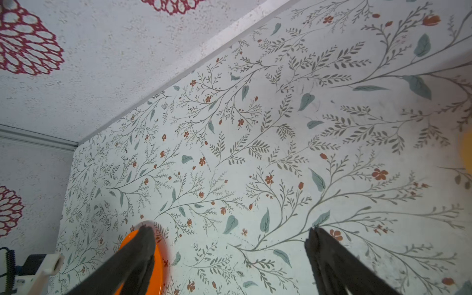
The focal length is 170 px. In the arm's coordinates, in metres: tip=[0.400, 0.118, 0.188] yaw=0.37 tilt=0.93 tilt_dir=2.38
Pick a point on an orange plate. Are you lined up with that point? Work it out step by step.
Orange plate: at (154, 283)
Spot straight below the gripper: (292, 219)
Offset right in the image ≈ -0.255 m
Offset up in the image ≈ -0.107 m
Image right, in the arm's axes = (cos(yaw), sin(yaw)) = (cos(0.37), sin(0.37)) = (0.932, 0.362)
Image up, in the arm's axes = (-sin(yaw), cos(yaw)) = (-0.362, 0.932)
Move = offset right × image right + offset up × image up = -0.255 × (0.932, 0.362) + (-0.107) × (-0.362, 0.932) = (-0.199, -0.192) m
New position = tip + move = (0.400, 0.118) + (-0.199, -0.192) = (0.201, -0.074) m
Distance to move = √((-0.199)² + (-0.192)²) = 0.277 m
Lined up (within 0.02 m)? 0.277 ≥ 0.02, so no
